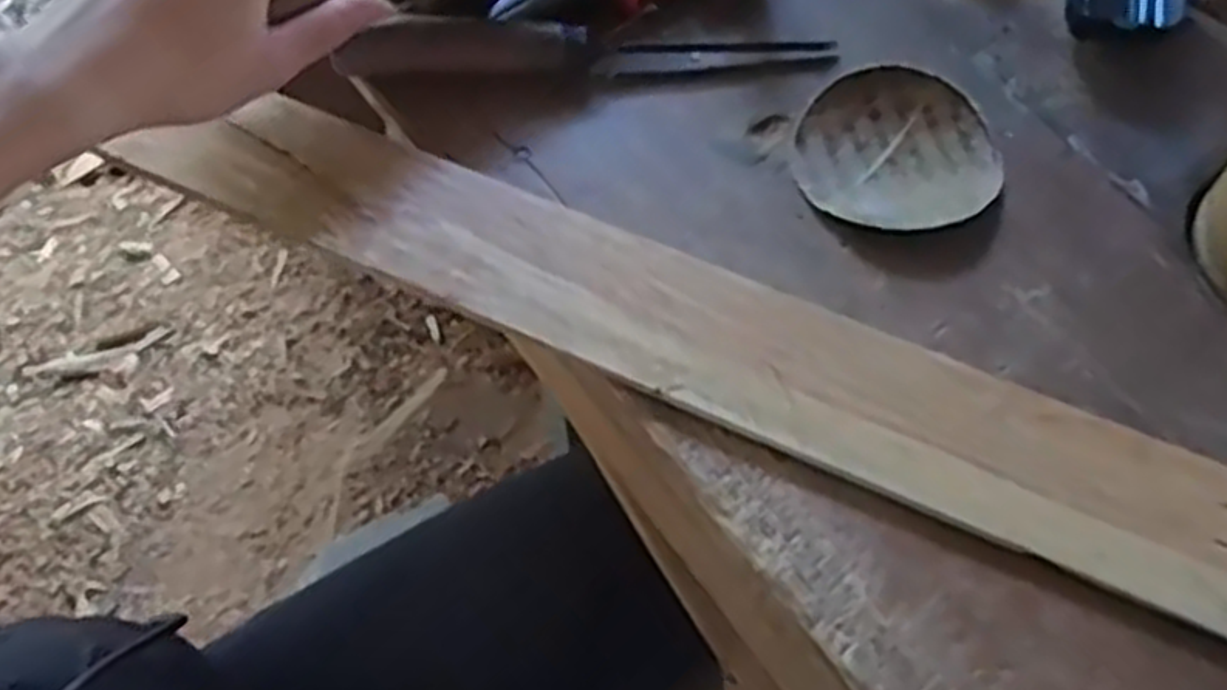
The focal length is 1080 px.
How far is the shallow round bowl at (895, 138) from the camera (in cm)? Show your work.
Edge pixels: (788, 161), (1003, 161)
Real size ≈ 9.7 cm
Size in pixels = 1003 - 788 = 215 px
Distance = focal length × real size / size in pixels = 1080 × 9.7 / 215 = 48.7 cm
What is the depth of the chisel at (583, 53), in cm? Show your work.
Edge pixels: (339, 50), (837, 50)
Real size ≈ 23.9 cm
Size in pixels = 837 - 339 = 498 px
Distance = focal length × real size / size in pixels = 1080 × 23.9 / 498 = 51.8 cm
